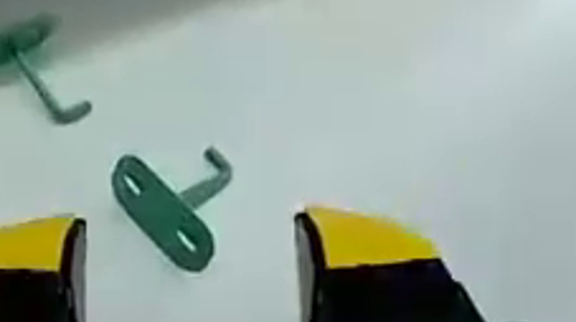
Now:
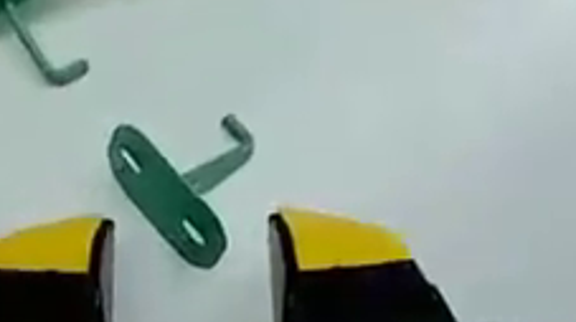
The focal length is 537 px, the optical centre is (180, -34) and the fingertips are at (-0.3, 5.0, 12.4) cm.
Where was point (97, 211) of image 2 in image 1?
[73, 214]
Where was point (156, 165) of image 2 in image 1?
[155, 188]
